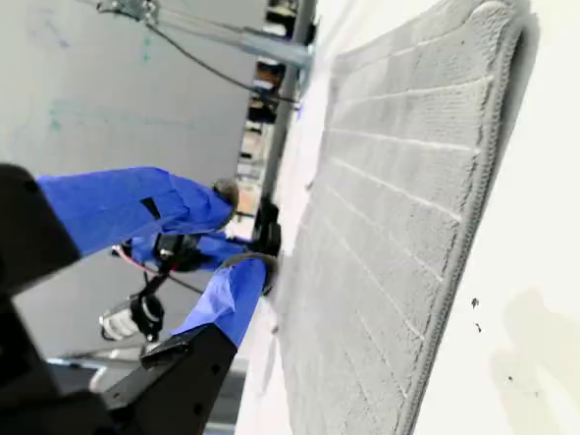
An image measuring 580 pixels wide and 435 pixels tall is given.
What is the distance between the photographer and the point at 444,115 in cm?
18.4

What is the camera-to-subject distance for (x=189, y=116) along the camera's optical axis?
43.53 inches

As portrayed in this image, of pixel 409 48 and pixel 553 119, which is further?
pixel 409 48

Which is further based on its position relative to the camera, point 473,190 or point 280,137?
point 280,137

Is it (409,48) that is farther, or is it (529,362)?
(409,48)

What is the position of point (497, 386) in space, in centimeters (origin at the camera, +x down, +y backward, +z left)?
(4.9, -12.8, -6.0)

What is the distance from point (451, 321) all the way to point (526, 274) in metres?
0.041

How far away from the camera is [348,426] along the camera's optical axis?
22.7 cm

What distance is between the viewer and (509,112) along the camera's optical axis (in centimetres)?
14.4

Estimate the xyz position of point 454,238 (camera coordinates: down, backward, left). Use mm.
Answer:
(7, -160, -60)

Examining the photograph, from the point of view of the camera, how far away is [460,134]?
167 millimetres

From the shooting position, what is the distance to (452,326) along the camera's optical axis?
0.514ft

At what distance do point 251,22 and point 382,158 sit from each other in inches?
28.28

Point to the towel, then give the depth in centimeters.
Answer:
(391, 239), 21.7 centimeters

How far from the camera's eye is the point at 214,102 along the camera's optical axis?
3.617ft

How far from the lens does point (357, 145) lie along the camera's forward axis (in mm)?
303

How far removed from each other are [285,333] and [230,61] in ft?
2.548

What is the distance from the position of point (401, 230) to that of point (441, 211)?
1.42 inches
